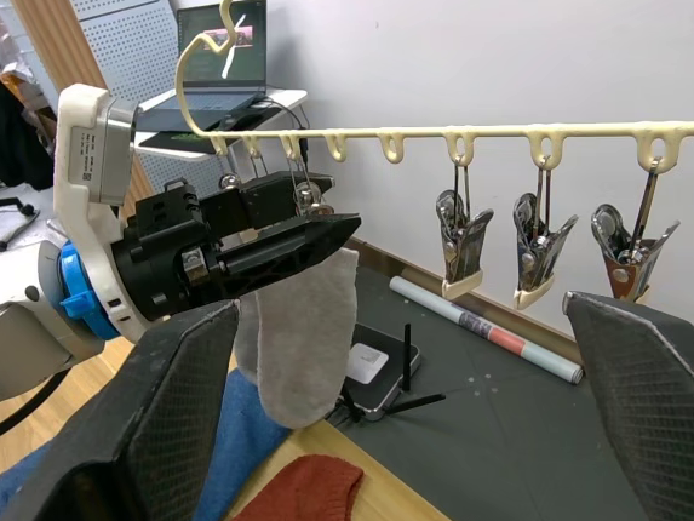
Operator: Could you estimate how far point x=49, y=362 is from the camera?
Robot: Approximately 0.22 meters.
Operator: Camera-wise, point x=360, y=407 or point x=615, y=436, which is closer?
Robot: Point x=615, y=436.
Operator: Would point x=618, y=311 be more than 0.1 meters from the camera in this shot? Yes or no?
Robot: No.
Operator: Distance from camera: which is greater, point x=399, y=487 or point x=640, y=349?
Robot: Point x=399, y=487.
Operator: What's the depth of point x=72, y=210 in this frame?
Robot: Approximately 0.19 meters.
Operator: Any idea how far point x=360, y=407 is from point x=640, y=349?
Robot: Approximately 0.98 meters.
Operator: Measure point x=618, y=311 to point x=72, y=210, straight line.
Robot: Approximately 0.19 meters.
